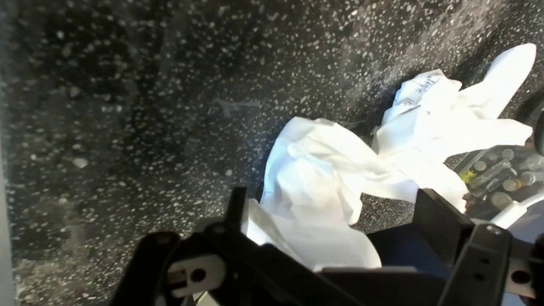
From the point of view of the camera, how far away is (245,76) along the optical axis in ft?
0.449

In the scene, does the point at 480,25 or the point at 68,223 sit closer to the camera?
the point at 68,223

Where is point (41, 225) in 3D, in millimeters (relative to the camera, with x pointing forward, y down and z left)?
(141, 32, 105)

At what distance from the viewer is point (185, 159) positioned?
6.08 inches

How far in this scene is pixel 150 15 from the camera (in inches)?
4.03

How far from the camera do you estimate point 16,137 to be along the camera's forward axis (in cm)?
11.0

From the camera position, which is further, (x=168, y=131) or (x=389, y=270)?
(x=168, y=131)

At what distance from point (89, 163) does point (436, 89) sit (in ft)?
0.623

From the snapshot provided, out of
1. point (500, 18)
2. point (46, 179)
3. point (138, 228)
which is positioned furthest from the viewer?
point (500, 18)

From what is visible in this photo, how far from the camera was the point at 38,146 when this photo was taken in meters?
0.115

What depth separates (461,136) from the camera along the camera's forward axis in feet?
0.652

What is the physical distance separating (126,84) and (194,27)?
0.108 feet

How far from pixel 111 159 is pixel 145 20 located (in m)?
0.062

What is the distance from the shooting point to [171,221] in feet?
0.604

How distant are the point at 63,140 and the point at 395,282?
0.125 meters

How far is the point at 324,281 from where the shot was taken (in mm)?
80

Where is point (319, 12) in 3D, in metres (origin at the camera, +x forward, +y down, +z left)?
(0.132, -0.060, -0.020)

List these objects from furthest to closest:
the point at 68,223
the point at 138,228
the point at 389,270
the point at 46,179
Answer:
the point at 138,228
the point at 68,223
the point at 46,179
the point at 389,270

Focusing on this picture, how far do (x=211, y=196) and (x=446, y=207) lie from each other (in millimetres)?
122

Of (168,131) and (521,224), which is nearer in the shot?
(168,131)

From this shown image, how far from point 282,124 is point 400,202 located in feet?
0.803

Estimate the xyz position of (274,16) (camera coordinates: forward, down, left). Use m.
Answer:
(0.123, -0.055, -0.001)

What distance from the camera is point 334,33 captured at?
0.143 m
